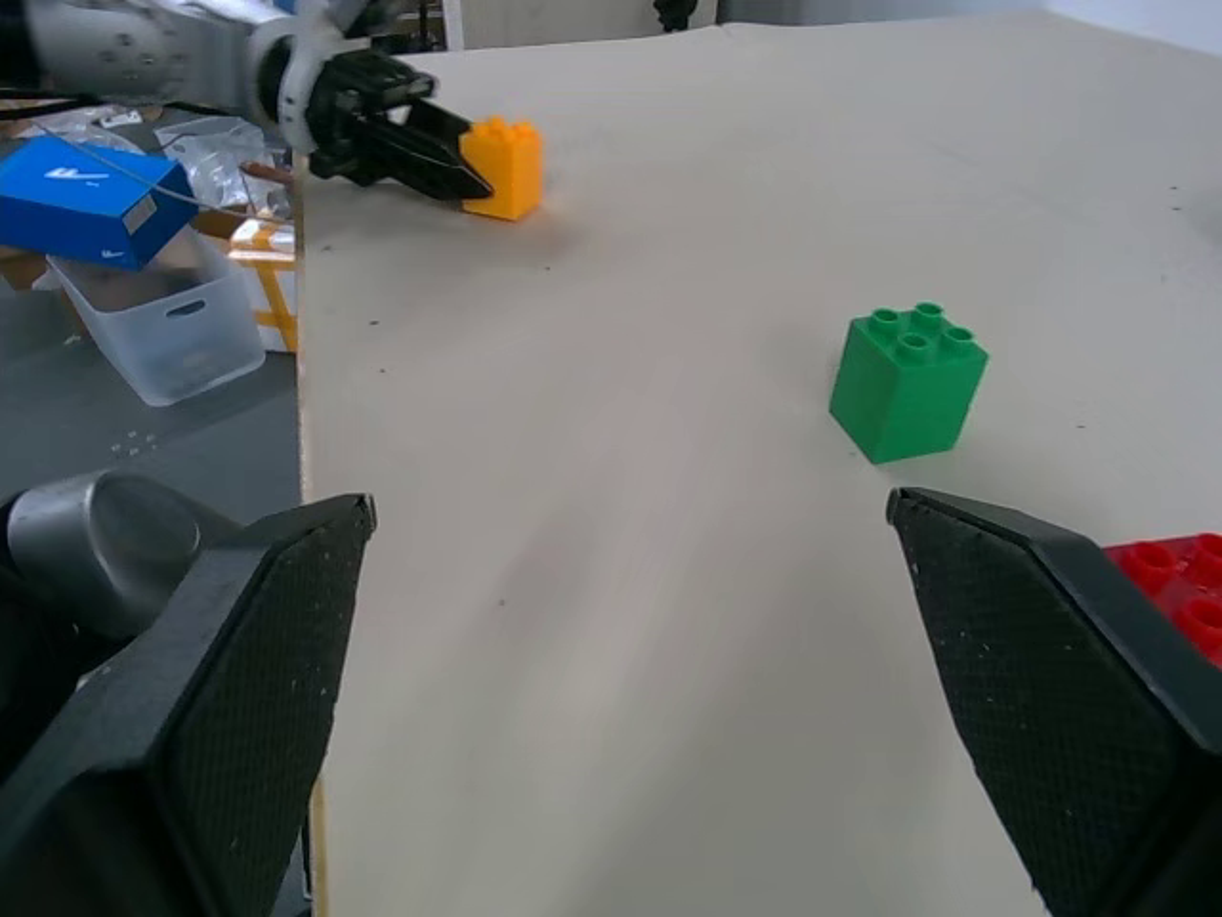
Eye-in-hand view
Prompt: How wide is the green cube at [909, 373] from the gripper's point of view, in inches? Number only.
Response: 1.6

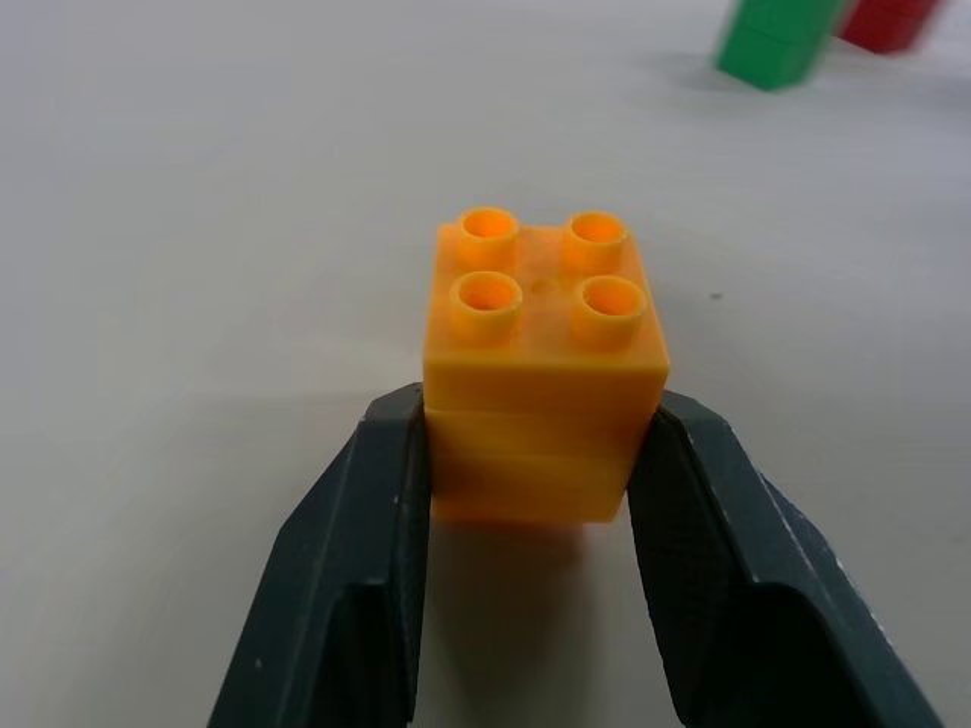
Prompt: How wide is the orange-yellow cube from the gripper's point of view, in inches? Number only.
Response: 1.2

